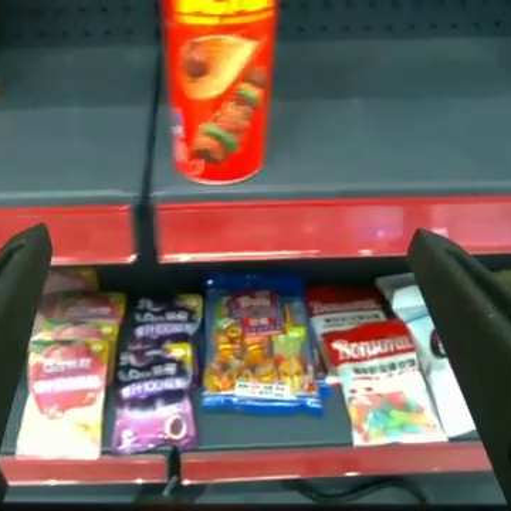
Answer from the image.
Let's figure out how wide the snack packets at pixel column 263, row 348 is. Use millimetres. 162 millimetres
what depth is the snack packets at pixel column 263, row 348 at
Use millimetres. 687 millimetres
